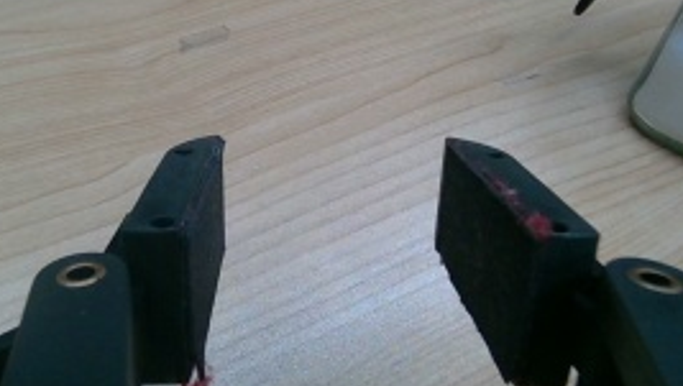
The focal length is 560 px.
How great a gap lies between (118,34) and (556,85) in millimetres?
175

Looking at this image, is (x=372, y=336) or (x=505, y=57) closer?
(x=372, y=336)

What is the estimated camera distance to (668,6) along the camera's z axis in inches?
10.60

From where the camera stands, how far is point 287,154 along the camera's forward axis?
182 mm

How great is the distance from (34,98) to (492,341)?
0.174 metres

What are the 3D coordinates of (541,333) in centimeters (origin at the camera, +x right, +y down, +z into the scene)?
(2.6, 1.8, 7.8)

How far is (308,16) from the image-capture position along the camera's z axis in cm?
23.6

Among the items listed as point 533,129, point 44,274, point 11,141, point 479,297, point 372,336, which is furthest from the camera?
point 533,129

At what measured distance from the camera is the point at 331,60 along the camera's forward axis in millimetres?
217

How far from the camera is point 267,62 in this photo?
0.212 metres

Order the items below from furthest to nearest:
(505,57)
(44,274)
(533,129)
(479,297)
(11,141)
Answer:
(505,57) > (533,129) > (11,141) > (479,297) > (44,274)

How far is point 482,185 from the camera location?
88 mm

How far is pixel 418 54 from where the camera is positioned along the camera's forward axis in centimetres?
22.5

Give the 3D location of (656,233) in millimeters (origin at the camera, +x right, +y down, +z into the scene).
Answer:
(93, 12, 177)

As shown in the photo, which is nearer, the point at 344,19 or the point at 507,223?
the point at 507,223

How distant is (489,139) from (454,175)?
0.104 meters

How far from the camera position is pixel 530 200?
0.082 meters

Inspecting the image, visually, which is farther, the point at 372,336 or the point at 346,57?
the point at 346,57

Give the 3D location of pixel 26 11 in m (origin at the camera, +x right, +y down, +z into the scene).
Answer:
(-0.135, -0.078, 0.220)

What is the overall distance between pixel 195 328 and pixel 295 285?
75 mm

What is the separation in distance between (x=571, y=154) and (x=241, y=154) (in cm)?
11.1

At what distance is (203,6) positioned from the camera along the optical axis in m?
0.234

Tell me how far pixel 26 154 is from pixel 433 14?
0.574ft
